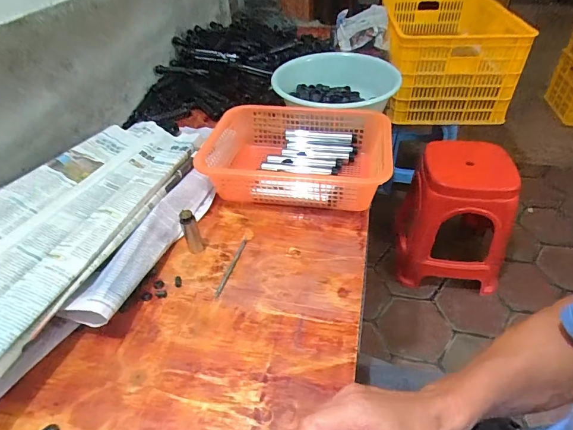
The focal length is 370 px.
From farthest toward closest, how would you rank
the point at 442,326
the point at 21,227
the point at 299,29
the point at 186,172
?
the point at 299,29
the point at 442,326
the point at 186,172
the point at 21,227

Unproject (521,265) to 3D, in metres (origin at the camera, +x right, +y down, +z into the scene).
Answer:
(0.827, 0.178, 1.271)

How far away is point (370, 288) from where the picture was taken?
50.08 inches

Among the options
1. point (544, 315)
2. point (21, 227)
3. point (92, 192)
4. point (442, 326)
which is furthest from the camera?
point (442, 326)

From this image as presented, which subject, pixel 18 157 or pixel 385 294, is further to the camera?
pixel 385 294

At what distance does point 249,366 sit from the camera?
0.453 meters

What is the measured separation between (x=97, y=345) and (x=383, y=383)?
1.290ft

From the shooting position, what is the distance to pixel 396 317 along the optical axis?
119.5cm

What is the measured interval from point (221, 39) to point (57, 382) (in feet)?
3.050

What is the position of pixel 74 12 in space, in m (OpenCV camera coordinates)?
(-0.404, -0.387, 0.700)

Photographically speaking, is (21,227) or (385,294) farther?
(385,294)

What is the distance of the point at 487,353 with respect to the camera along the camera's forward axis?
14.77 inches

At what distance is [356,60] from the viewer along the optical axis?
912 mm

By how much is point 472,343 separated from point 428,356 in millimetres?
147

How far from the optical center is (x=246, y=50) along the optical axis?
995 mm

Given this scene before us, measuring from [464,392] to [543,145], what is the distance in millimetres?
1801

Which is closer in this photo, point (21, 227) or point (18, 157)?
point (21, 227)

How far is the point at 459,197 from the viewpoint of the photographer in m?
1.031

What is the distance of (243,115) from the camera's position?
2.474 feet

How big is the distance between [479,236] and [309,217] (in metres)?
0.954

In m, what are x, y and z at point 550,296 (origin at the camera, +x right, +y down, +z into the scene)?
(0.863, 0.265, 1.180)

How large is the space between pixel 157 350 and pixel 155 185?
0.269m

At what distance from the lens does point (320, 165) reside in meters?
0.707
